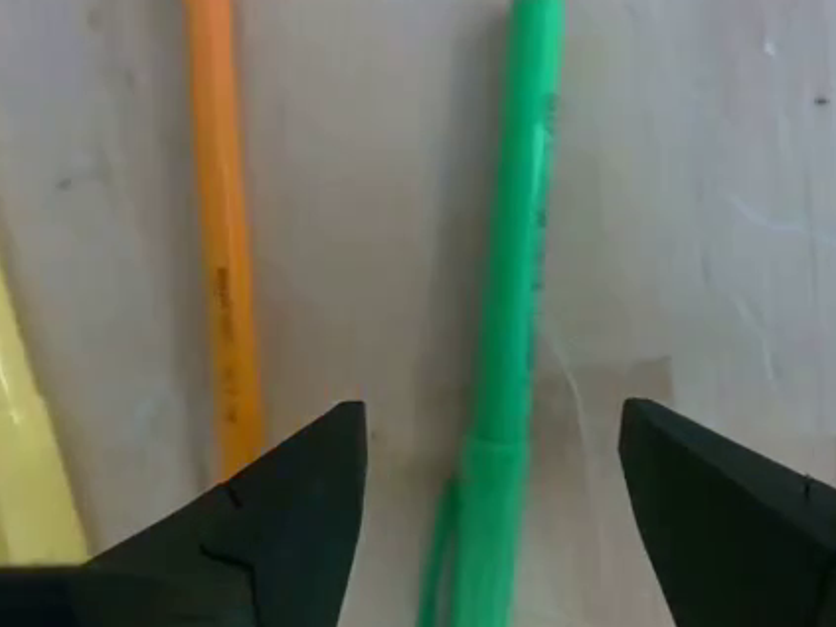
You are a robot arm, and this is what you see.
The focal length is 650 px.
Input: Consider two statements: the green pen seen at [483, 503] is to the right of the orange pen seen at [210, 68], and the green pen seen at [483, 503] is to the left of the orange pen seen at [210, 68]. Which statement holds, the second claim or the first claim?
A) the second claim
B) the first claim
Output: B
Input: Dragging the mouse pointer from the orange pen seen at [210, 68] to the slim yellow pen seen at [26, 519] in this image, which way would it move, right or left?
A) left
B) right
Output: A
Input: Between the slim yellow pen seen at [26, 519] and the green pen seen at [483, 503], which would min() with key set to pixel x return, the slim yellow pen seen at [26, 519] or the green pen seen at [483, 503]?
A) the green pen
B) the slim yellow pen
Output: B
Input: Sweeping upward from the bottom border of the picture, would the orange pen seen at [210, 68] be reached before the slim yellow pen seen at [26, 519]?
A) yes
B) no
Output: B
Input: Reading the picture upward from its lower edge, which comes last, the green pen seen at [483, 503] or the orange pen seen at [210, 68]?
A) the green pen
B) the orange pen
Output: B
